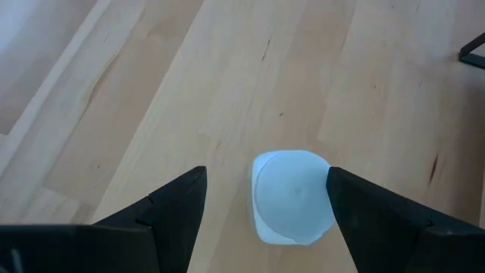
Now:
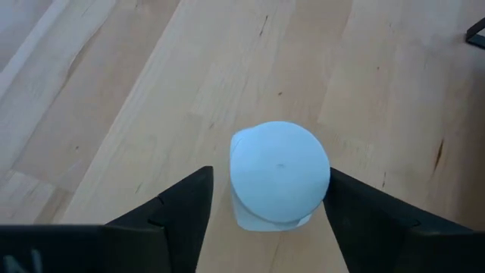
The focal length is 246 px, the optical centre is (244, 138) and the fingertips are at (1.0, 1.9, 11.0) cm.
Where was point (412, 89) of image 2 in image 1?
[407, 107]
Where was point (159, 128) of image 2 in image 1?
[172, 147]
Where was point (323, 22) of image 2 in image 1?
[322, 44]
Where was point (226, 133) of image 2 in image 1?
[232, 150]
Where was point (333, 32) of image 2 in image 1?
[331, 54]
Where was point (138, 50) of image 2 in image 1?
[152, 75]
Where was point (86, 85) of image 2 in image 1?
[106, 108]
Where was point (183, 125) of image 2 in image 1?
[193, 144]
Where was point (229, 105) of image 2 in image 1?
[235, 125]
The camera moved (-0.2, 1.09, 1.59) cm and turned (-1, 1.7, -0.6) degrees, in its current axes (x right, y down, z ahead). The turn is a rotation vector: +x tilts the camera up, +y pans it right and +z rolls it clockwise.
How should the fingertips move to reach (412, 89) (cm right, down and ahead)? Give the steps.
Match in image 1: (407, 107)
Lens distortion: small
Without the rotation = (407, 107) rotated by (1, -1.7, 0.6) degrees = (397, 105)
Disparity in y = 105 − 89 = 16 px
Pixels from centre = 105 − 138 = -33 px
Depth = (focal length × move down − pixels from centre × move ahead) ÷ disparity = (246 × 1.09 − (-33) × 1.59) ÷ 16 = (268.14 − (-52.47)) ÷ 16 = 320.61 ÷ 16 = 20.0 cm
Right of the camera = (x − centre x) × depth ÷ focal length = (412 − 244) × 20.0 ÷ 246 = 13.7 cm
Down from the camera = (y − centre y) × depth ÷ focal length = (89 − 138) × 20.0 ÷ 246 = -4.0 cm
From the fingertips = (right, down, depth) − fingertips = (13.7, -4.0, 20.0) − (1.0, 1.9, 11.0) = (12.7, -5.9, 9.0) cm
Between the fingers? no
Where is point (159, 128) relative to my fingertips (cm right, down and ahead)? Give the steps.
Match in image 1: (172, 147)
Lens distortion: small
Without the rotation = (172, 147) rotated by (1, -1.7, 0.6) degrees = (164, 142)
Disparity in y = 142 − 128 = 14 px
Pixels from centre = 142 − 138 = 4 px
Depth = (focal length × move down − pixels from centre × move ahead) ÷ disparity = (246 × 1.09 − 4 × 1.59) ÷ 14 = (268.14 − 6.36) ÷ 14 = 261.78 ÷ 14 = 18.7 cm
Right of the camera = (x − centre x) × depth ÷ focal length = (159 − 244) × 18.7 ÷ 246 = -6.5 cm
Down from the camera = (y − centre y) × depth ÷ focal length = (128 − 138) × 18.7 ÷ 246 = -0.8 cm
From the fingertips = (right, down, depth) − fingertips = (-6.5, -0.8, 18.7) − (1.0, 1.9, 11.0) = (-7.5, -2.7, 7.7) cm
Between the fingers? no
